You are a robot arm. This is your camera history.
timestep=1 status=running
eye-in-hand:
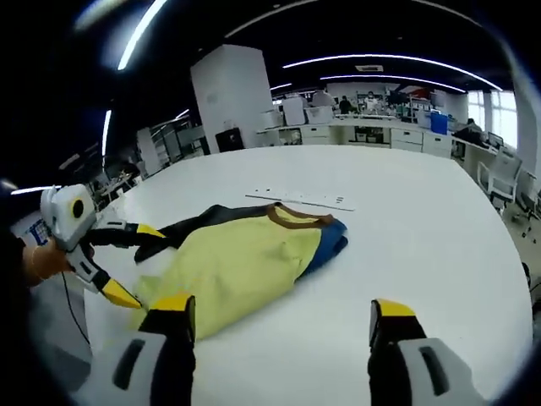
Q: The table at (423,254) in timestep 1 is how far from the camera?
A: Depth: 0.21 m.
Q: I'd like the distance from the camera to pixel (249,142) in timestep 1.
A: Depth: 2.73 m.
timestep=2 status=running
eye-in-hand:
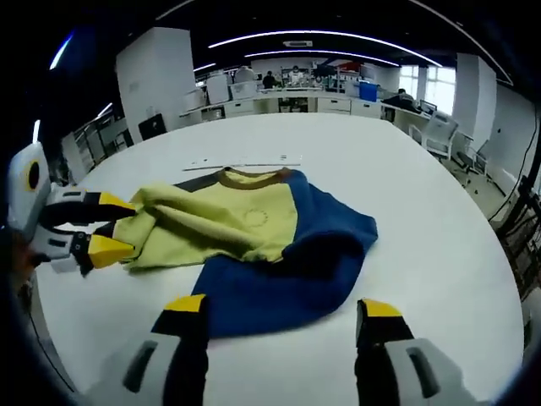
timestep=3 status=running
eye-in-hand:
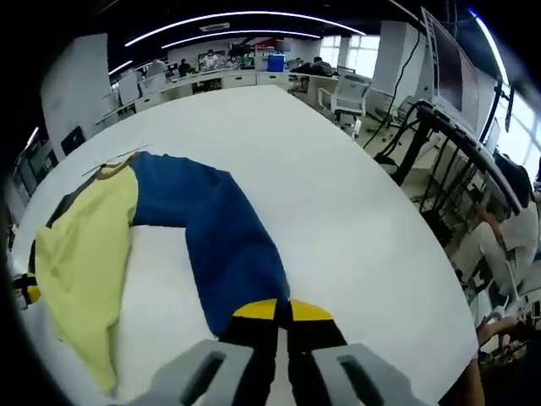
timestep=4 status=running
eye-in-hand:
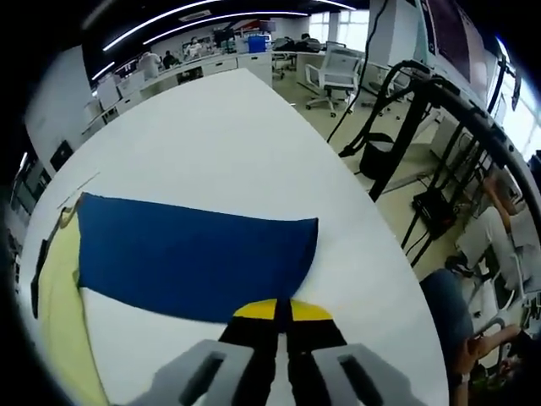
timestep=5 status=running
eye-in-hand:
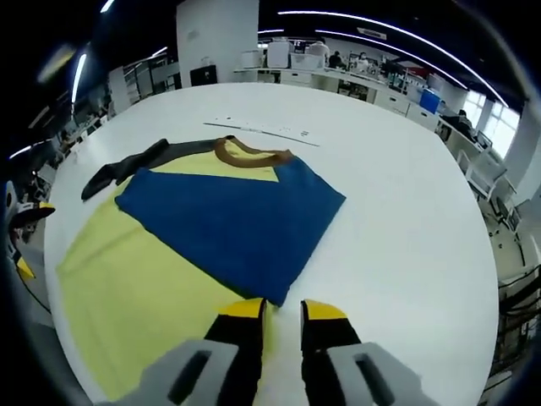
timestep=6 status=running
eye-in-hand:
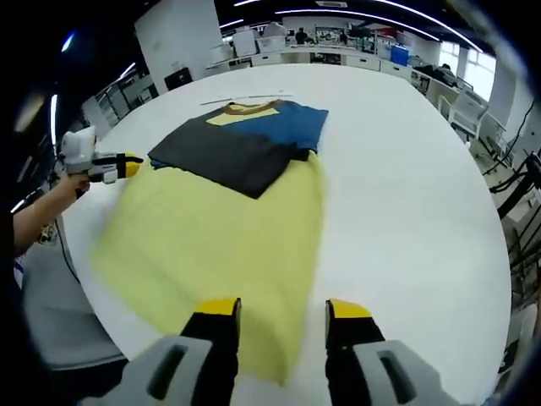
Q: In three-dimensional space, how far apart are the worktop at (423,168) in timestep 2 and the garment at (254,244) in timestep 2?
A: Looks like 0.45 m.
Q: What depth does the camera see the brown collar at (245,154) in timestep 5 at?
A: 0.27 m.
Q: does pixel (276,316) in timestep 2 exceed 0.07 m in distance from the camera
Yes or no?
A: yes
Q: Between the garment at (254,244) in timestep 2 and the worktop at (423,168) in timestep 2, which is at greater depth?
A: The worktop is farther.
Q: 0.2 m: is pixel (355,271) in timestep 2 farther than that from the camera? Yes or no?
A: no
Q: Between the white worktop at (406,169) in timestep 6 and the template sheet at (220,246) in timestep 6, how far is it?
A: It comes to 0.25 m.
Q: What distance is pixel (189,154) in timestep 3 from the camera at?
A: 0.28 m from the camera.
